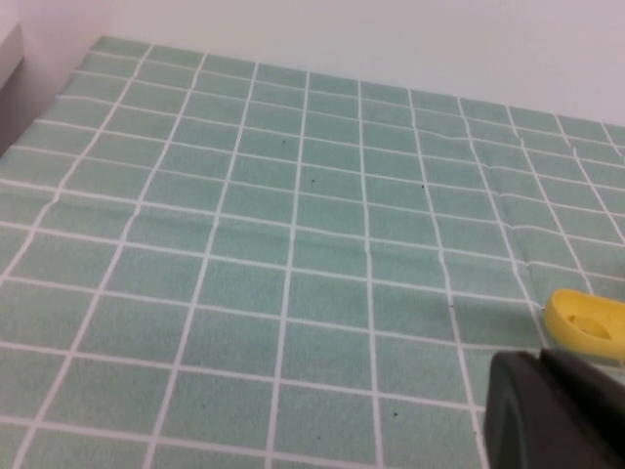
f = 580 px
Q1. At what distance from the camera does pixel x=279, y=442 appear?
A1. ~9.9 inches

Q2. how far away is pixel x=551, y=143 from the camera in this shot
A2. ~20.7 inches

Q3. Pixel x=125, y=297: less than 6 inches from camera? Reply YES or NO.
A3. NO

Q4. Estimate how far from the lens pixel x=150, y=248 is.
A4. ~12.9 inches

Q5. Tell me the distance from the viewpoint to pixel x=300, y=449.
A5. ~9.9 inches

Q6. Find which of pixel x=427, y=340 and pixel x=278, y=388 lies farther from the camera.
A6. Pixel x=427, y=340

